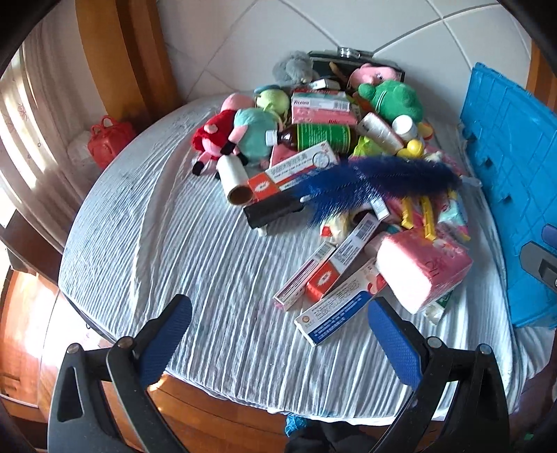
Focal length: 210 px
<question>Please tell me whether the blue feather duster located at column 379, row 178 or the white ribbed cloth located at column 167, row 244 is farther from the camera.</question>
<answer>white ribbed cloth</answer>
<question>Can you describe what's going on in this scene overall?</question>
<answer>A table covered with a pale, shiny cloth holds a jumbled heap of plush toys, boxes, cans and other packages, mostly toward the back and right. Two black gripper fingers reach in from the bottom of the view. A curtain and a wooden floor can be seen on the left.</answer>
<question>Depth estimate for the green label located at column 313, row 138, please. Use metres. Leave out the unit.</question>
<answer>0.282</answer>
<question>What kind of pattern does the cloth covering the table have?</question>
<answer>Narrow ribbed stripes</answer>
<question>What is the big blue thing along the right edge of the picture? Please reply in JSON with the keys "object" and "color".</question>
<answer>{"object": "plastic crate or bin", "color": "blue"}</answer>
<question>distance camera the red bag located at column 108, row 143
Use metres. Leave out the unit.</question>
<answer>0.502</answer>
